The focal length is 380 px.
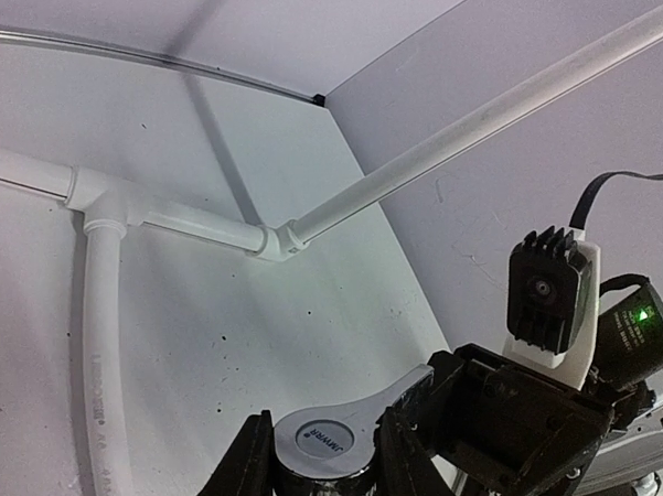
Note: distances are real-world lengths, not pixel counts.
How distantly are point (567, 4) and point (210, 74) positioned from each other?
656 millimetres

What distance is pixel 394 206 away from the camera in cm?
74.8

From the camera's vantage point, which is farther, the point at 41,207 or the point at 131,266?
the point at 131,266

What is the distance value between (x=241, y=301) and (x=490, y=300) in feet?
1.686

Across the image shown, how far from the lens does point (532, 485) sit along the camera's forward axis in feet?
0.378

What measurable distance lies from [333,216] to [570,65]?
246 mm

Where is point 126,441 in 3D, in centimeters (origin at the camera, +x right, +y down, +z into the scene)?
(-12.8, 12.2, 19.0)

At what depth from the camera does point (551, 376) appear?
162 mm

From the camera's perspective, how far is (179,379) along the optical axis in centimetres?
26.3

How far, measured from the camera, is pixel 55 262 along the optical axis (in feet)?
0.717

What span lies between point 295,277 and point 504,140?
470 mm

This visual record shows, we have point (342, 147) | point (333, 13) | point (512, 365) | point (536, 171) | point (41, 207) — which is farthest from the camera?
point (342, 147)

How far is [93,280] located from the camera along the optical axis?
0.719 feet

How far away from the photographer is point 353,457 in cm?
7.4

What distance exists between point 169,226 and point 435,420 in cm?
25.3

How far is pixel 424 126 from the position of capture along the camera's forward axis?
0.695m

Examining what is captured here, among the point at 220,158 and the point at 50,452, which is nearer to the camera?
the point at 50,452

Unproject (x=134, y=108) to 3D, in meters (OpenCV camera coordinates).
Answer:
(-0.206, -0.144, 0.336)

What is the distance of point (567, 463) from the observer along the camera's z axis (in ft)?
0.383

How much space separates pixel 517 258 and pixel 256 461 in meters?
0.134

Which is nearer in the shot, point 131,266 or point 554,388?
point 554,388

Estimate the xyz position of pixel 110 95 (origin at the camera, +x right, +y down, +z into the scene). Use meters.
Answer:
(-0.226, -0.155, 0.316)

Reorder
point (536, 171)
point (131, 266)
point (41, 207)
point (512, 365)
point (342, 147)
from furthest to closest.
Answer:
1. point (342, 147)
2. point (536, 171)
3. point (131, 266)
4. point (41, 207)
5. point (512, 365)
